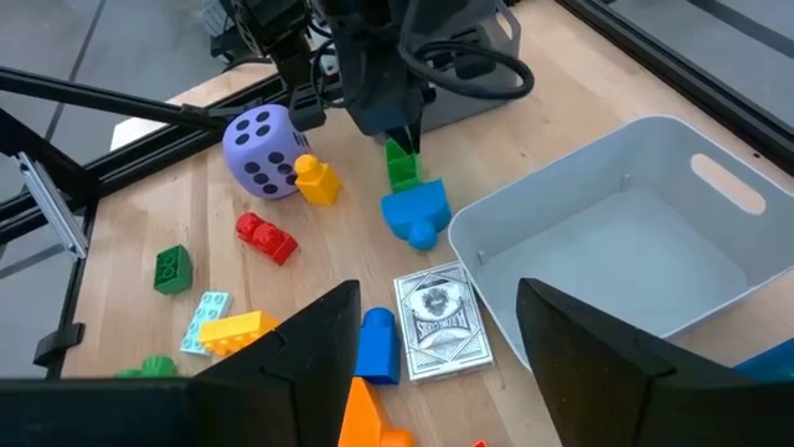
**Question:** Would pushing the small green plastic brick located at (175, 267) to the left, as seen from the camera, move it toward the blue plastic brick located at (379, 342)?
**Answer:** No

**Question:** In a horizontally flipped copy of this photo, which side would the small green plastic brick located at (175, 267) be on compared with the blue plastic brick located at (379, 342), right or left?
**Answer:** Right

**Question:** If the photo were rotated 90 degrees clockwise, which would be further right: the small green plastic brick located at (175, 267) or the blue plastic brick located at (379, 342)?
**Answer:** The small green plastic brick

